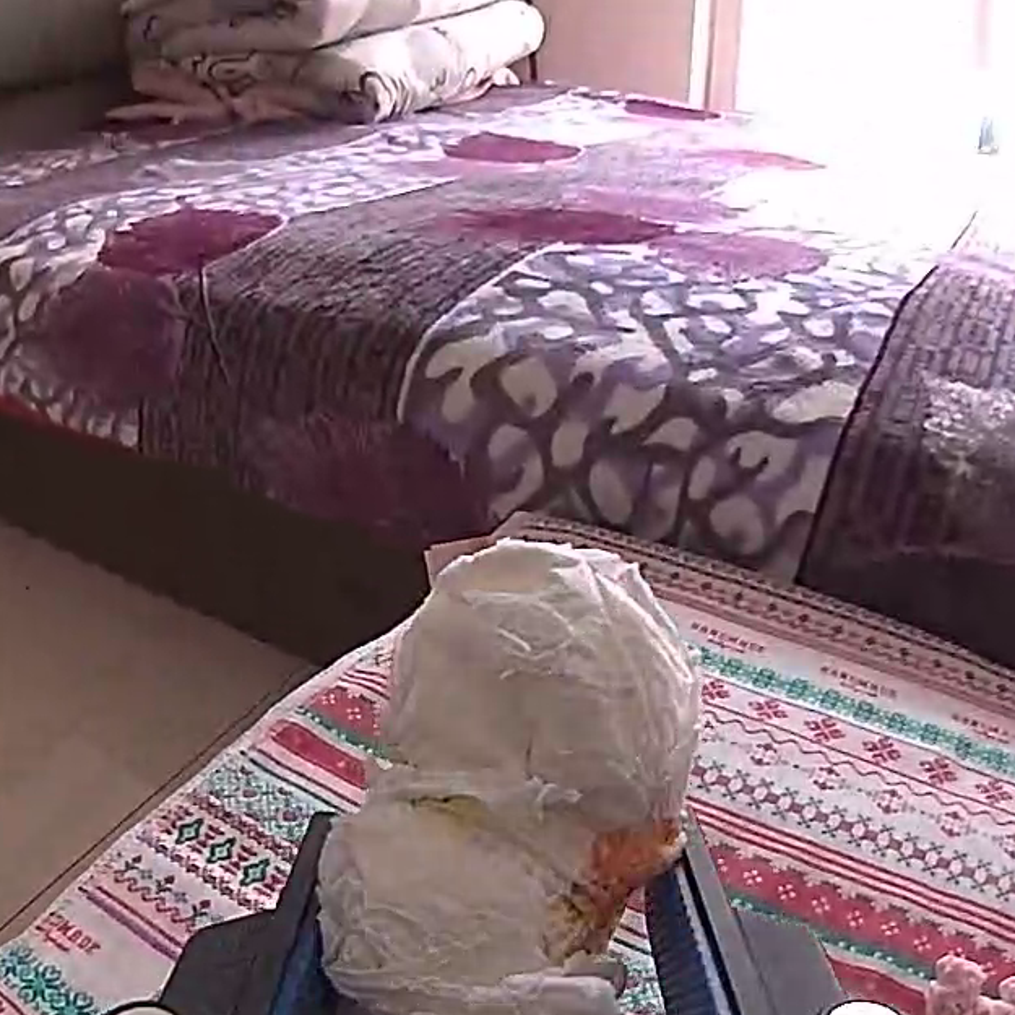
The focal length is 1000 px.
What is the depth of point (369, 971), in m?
0.09
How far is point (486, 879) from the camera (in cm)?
9.3
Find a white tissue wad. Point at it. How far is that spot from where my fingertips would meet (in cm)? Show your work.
Where the fingertips would meet: at (502, 859), depth: about 13.1 cm
White tissue wad: at (526, 794), depth: about 9.6 cm
Forward = object depth - fingertip depth = 9.6 - 13.1 = -3.5 cm
Right of the fingertips: about 0.2 cm
Down from the fingertips: about -1.6 cm
Straight-line distance = sqrt(forward^2 + right^2 + down^2) = sqrt((-3.5)^2 + 0.2^2 + (-1.6)^2) = 3.9 cm
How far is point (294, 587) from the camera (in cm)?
81.3
